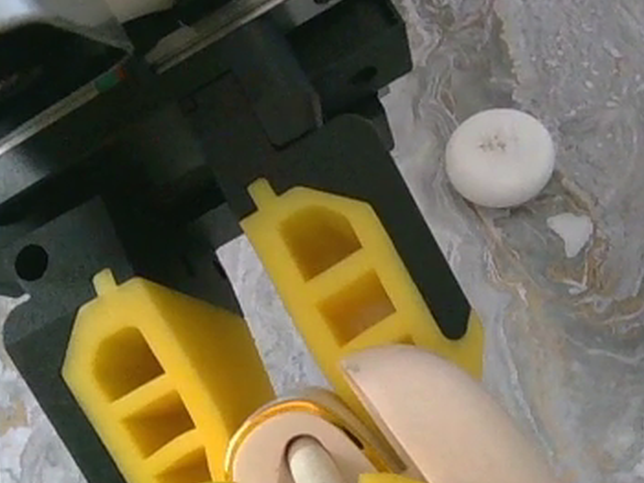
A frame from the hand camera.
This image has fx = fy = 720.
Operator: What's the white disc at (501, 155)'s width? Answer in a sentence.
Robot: Side to side, the width of the white disc at (501, 155) is about 4.8 cm.
